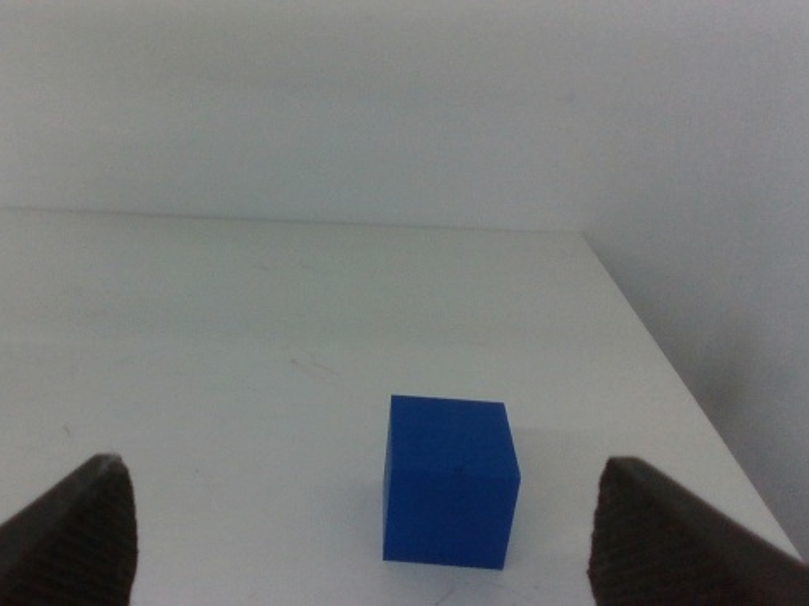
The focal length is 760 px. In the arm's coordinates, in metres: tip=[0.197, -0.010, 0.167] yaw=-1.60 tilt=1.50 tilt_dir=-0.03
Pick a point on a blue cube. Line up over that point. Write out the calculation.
Blue cube: pixel (450, 477)
Where the gripper would land: below the image
Gap right in the image ≈ 0.043 m
Gap up in the image ≈ 0.141 m
Image right, in the arm's axes = (cos(yaw), sin(yaw)) = (cos(-1.60), sin(-1.60)) = (-0.029, -1.000)
Image up, in the arm's axes = (-sin(yaw), cos(yaw)) = (1.000, -0.029)
Move = gap right × image right + gap up × image up = 0.043 × (-0.029, -1.000) + 0.141 × (1.000, -0.029) = (0.140, -0.047) m
New position = tip + move = (0.197, -0.010) + (0.140, -0.047) = (0.337, -0.057) m
Length of the move = √(0.140² + (-0.047)²) = 0.148 m
Lined up before the move (within 0.02 m)? 0.148 ≥ 0.02, so no
